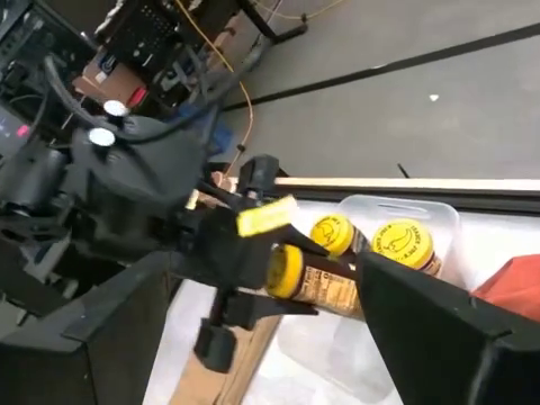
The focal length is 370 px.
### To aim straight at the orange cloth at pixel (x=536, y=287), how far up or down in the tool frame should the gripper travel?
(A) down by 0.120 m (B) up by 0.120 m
A

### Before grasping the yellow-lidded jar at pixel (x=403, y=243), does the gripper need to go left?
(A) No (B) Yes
A

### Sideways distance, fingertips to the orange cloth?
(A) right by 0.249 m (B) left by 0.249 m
A

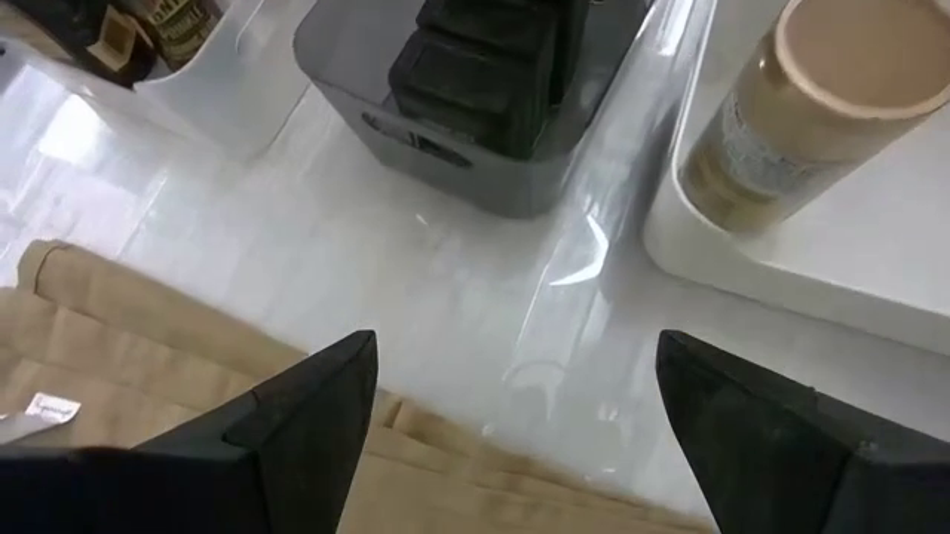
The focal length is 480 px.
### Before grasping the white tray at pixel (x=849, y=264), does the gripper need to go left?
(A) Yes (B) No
B

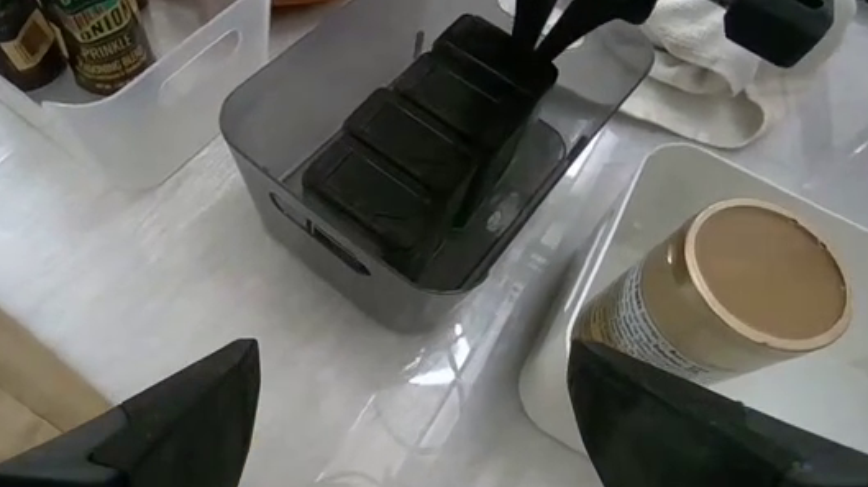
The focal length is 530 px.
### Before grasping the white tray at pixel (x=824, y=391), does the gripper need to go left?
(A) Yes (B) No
B

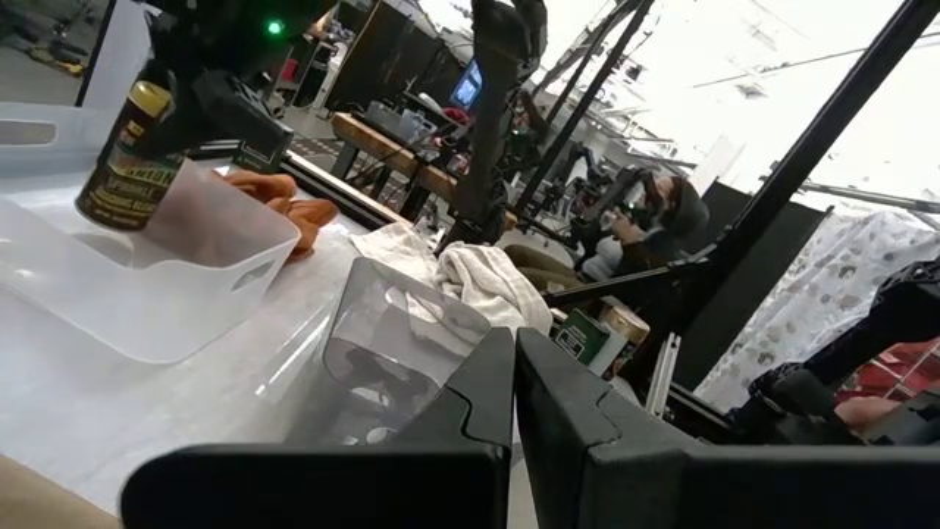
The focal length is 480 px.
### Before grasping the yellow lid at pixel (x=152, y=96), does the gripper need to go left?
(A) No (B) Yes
B

